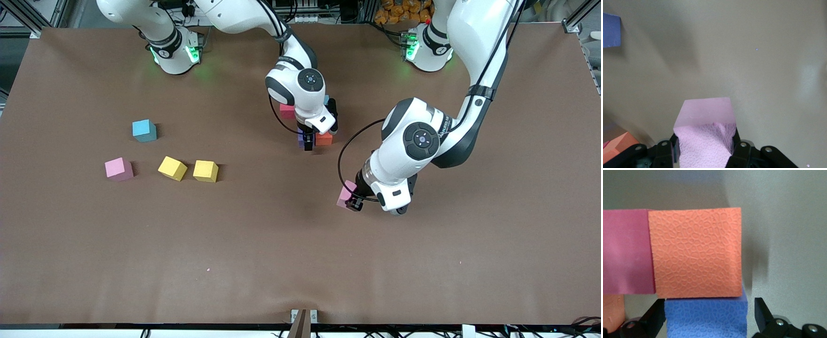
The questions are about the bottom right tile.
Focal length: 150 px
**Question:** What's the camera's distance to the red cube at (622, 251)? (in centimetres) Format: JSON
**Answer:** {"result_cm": 10.0}

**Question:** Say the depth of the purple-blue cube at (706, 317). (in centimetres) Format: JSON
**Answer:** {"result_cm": 10.7}

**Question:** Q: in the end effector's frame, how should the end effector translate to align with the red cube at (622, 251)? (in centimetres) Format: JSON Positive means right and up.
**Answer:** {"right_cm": -5.6, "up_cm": 6.2}

